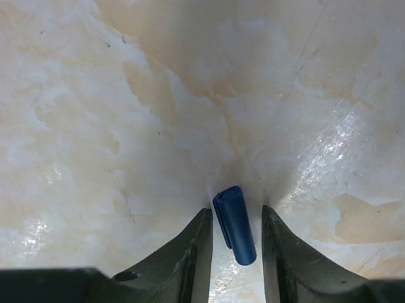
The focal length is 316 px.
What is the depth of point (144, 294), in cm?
4.4
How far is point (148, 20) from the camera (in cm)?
11.0
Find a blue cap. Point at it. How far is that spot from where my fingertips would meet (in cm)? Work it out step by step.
Where the fingertips would meet: at (237, 215), depth ≈ 14.9 cm
Blue cap: at (236, 233), depth ≈ 14.7 cm
Ahead = object depth - fingertip depth = 14.7 - 14.9 = -0.2 cm
Right of the fingertips ≈ 0.0 cm
Down from the fingertips ≈ 0.8 cm
Distance = √(ahead² + right² + down²) = √((-0.2)² + 0.0² + 0.8²) = 0.8 cm
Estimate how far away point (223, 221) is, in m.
0.148
